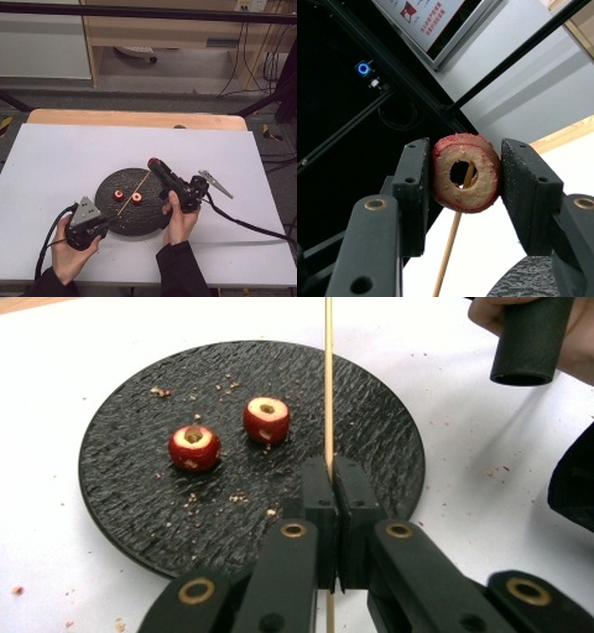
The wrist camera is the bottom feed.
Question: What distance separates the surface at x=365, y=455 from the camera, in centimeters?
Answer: About 19.9 centimeters

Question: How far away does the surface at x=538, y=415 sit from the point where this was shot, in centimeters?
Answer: About 26.5 centimeters

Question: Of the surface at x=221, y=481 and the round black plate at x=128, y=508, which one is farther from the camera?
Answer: The surface at x=221, y=481

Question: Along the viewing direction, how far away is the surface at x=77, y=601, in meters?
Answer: About 0.142 meters

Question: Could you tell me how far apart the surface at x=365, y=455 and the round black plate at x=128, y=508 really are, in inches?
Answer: About 5.6 inches

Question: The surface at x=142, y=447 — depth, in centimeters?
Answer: About 18.6 centimeters

